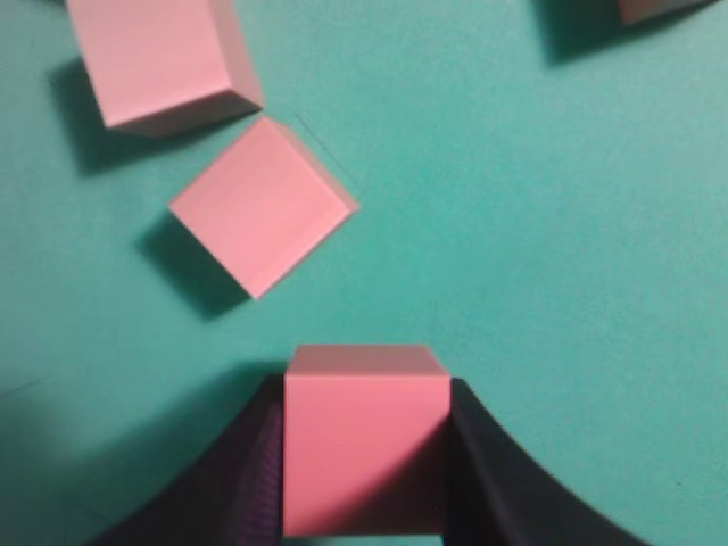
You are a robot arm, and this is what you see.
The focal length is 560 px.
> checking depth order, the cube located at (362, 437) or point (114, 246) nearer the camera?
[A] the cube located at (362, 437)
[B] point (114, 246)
A
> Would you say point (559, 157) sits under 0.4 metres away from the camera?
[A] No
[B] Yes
B
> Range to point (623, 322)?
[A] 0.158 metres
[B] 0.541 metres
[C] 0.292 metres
A
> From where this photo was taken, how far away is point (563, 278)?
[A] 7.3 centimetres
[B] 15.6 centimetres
B
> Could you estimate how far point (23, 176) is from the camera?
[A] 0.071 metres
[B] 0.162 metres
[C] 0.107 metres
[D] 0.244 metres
B
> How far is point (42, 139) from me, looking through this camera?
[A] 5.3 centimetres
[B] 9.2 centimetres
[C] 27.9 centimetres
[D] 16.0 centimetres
D
